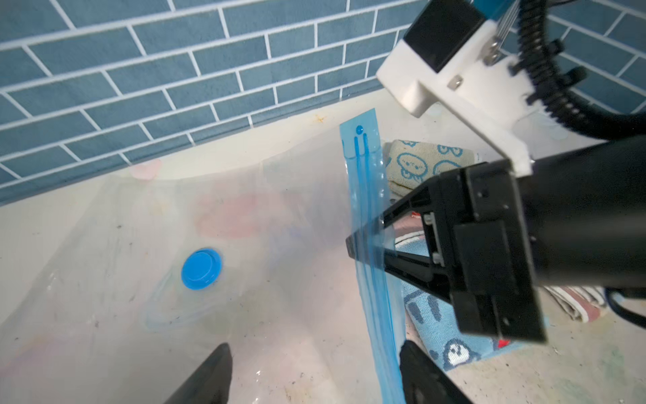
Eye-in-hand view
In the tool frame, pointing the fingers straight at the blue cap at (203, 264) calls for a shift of 14.1 cm left and 9.1 cm down.
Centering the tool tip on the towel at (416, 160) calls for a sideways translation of 15.4 cm right.
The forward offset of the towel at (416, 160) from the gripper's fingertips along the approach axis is 28.3 cm.
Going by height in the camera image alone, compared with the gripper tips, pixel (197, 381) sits lower.
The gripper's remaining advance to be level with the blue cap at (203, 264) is 16.4 cm.
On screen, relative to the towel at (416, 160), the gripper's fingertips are lower.
